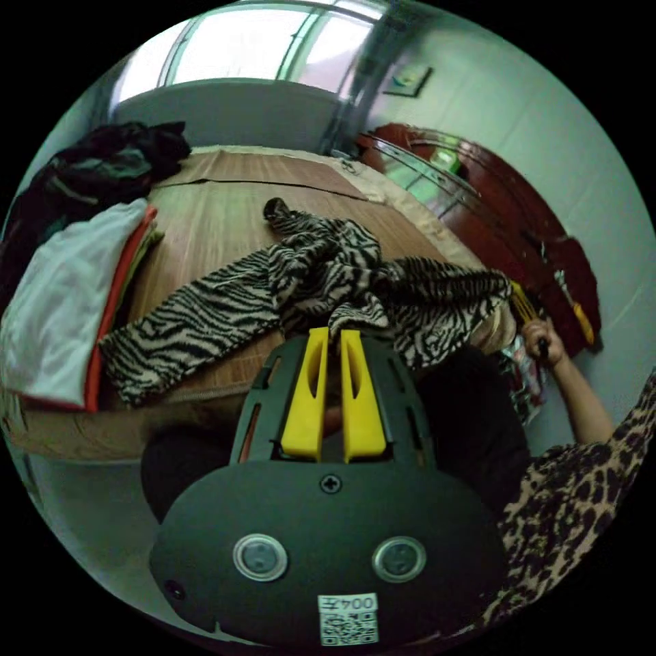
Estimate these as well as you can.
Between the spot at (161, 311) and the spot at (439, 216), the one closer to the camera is the spot at (161, 311).
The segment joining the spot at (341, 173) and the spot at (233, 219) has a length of 149cm.
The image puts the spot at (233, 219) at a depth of 56cm.
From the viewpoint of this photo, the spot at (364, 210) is 107cm away.
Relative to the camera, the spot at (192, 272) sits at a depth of 39cm.
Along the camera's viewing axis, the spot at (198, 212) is 53cm out.
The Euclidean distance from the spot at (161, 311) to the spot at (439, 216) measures 179cm.
